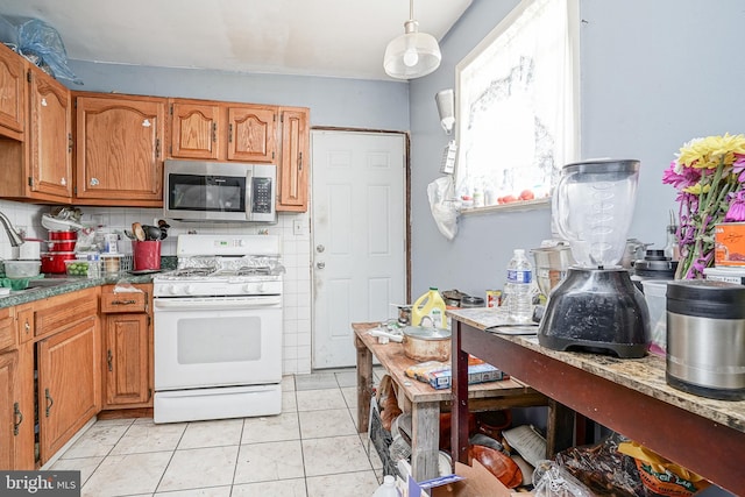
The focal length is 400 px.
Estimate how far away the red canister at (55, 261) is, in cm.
268.4
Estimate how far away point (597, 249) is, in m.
0.788
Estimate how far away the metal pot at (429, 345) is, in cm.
159.6
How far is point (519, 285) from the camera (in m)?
1.180
